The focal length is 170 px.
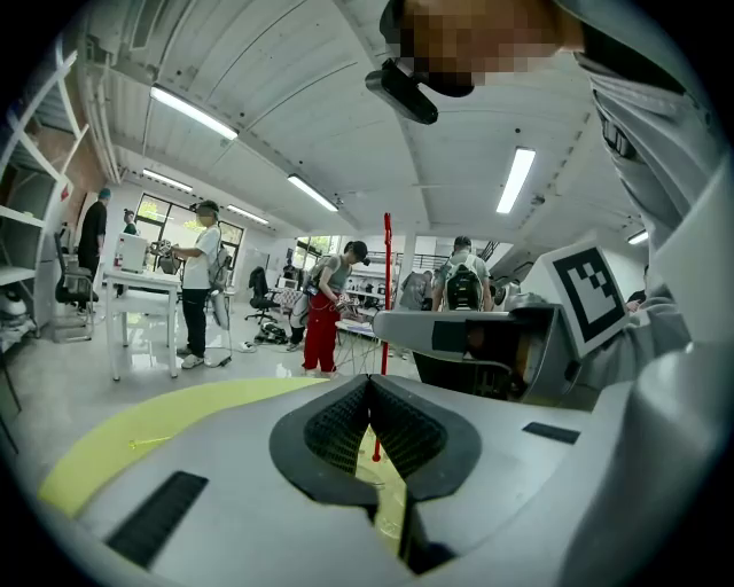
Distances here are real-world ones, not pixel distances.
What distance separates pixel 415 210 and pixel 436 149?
1540 mm

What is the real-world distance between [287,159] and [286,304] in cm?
297.2

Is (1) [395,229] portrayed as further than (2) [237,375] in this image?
Yes

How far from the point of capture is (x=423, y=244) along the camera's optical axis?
4355 mm

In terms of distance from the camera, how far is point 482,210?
8.863ft

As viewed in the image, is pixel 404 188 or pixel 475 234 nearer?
pixel 404 188

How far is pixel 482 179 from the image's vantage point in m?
1.973

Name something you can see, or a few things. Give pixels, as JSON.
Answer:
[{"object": "stick", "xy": [388, 258]}]

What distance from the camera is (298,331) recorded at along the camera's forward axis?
2539 millimetres

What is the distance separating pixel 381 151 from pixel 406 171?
0.499 m

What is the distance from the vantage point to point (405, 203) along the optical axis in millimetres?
3072

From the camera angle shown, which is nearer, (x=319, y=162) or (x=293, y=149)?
(x=293, y=149)

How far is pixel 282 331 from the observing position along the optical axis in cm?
272.3

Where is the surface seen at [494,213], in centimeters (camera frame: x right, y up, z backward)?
(237.2, 148.4, -267.3)

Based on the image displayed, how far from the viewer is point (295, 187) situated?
2.881 meters

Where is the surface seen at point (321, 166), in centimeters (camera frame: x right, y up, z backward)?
(-73.8, 197.4, -231.5)

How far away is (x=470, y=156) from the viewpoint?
1.645 metres

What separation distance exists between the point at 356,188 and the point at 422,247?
92.56 inches
